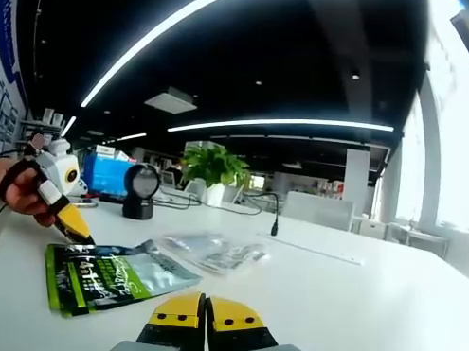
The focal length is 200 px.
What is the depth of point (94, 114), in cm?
488.8
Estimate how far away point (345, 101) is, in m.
2.60
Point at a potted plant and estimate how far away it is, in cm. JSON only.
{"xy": [212, 168], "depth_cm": 96.6}
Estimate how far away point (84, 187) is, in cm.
59.0
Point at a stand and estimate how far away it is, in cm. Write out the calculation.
Location: (135, 200)
Opposite edges: (126, 190), (155, 193)
Span in the image = sqrt((155 - 126)^2 + (193 - 190)^2) = 29 px
True span ≈ 7.2 cm
Distance = focal length * true span / span in the image = 200 * 7.2 / 29 = 49.7 cm
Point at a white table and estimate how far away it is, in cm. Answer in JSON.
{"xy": [354, 296], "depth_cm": 20.6}
